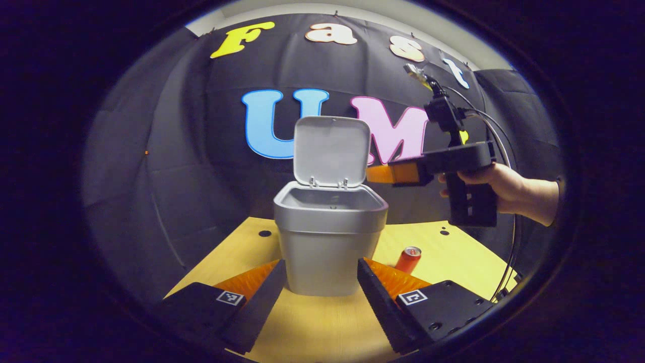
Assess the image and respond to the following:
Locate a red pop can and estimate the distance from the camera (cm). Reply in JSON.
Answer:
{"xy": [408, 259], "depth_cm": 36.9}

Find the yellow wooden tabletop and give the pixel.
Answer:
(453, 249)

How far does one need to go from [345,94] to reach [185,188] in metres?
0.835

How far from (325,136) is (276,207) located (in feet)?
0.784

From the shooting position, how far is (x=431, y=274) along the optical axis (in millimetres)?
393

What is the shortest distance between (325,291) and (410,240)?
0.504m

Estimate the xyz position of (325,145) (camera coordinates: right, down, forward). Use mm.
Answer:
(6, -116, 398)

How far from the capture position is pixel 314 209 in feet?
0.785

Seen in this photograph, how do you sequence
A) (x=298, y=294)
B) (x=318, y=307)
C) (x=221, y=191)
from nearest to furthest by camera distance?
(x=318, y=307), (x=298, y=294), (x=221, y=191)

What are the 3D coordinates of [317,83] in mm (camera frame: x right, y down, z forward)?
(-19, -429, 481)

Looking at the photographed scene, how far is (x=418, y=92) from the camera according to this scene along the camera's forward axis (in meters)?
0.475

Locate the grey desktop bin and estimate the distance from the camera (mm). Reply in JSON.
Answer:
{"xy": [327, 251], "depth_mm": 270}

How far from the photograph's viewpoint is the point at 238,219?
0.725m

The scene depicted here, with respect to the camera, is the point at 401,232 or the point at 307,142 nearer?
the point at 307,142

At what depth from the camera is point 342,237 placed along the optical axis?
0.257 meters

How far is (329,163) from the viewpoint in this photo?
0.419 m

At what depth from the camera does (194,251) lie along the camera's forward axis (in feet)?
1.987

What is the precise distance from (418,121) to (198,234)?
1236 mm

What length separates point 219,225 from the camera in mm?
741

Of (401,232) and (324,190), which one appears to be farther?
(401,232)
